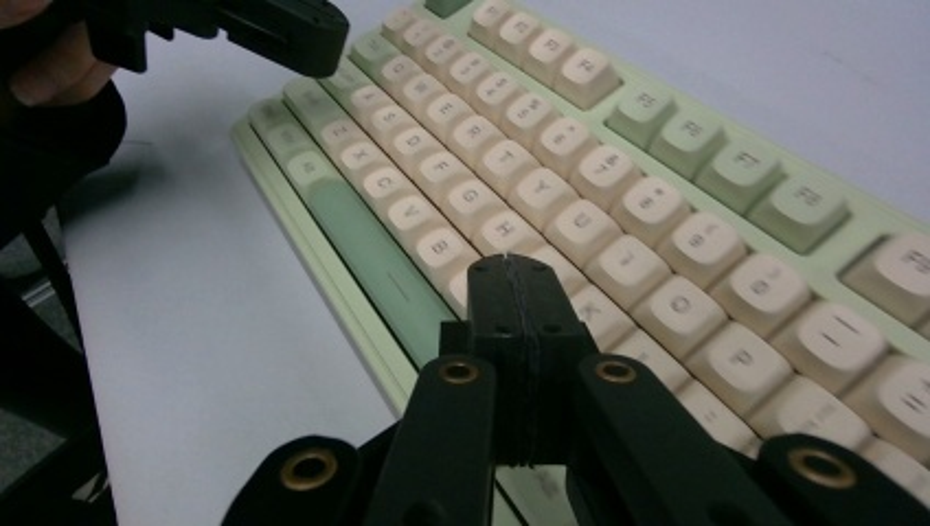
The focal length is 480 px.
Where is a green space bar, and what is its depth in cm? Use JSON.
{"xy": [404, 299], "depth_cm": 14.7}
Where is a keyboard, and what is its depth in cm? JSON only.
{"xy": [485, 141], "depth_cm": 17.3}
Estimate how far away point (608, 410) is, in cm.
5.9
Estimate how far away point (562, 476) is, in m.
0.112
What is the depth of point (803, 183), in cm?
13.0
